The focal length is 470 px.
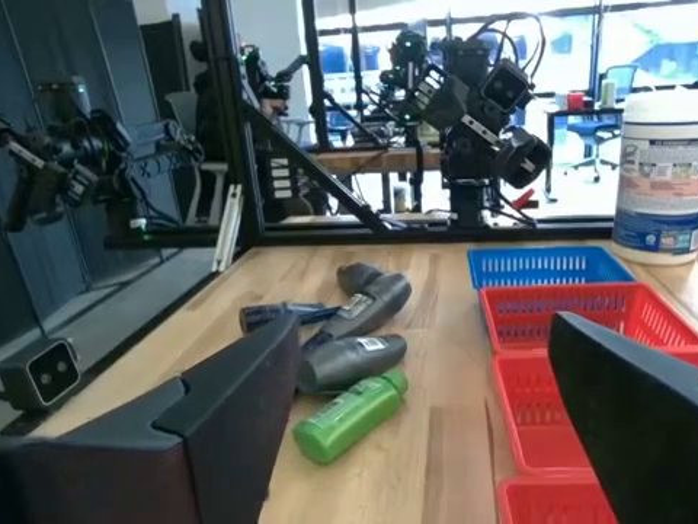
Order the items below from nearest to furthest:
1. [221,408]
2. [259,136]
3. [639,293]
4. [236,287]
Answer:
[221,408] < [639,293] < [236,287] < [259,136]

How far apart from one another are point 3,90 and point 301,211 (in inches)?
88.84

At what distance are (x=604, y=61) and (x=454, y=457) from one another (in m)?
4.335

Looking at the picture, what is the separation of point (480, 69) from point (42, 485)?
64.0 centimetres

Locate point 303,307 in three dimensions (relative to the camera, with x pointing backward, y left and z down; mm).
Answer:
(-536, 50, 51)

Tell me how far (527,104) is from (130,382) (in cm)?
52.6

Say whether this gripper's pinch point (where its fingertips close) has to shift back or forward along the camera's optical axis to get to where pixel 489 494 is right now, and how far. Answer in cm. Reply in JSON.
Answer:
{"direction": "forward", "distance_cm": 17.9}

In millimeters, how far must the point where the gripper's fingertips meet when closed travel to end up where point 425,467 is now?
241

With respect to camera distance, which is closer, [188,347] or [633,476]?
[633,476]

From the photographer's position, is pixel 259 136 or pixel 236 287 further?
pixel 259 136

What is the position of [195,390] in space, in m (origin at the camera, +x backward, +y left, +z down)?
(-0.072, 0.022, 0.019)

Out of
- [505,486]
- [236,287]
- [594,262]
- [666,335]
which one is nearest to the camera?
[505,486]

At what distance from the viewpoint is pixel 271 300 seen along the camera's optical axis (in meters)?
0.600

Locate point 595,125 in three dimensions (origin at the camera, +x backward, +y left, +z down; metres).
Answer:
(-3.841, -2.090, -1.156)

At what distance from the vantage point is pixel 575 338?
3.60 inches

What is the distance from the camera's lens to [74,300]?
9.102 feet

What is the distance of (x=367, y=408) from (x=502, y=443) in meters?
0.099

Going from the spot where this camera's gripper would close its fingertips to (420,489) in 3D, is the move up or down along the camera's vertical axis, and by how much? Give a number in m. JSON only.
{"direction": "down", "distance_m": 0.126}

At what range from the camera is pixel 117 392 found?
440 millimetres

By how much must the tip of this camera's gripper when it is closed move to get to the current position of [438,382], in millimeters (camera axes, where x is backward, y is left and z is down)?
(-294, -57, 84)

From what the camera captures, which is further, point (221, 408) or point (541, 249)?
point (541, 249)

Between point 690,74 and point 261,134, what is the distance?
420.0cm

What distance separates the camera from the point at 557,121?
3.954 metres

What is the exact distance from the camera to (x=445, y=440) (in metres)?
0.335

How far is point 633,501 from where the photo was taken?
7.5cm

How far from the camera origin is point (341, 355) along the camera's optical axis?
1.285 feet

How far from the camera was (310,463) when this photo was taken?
331mm
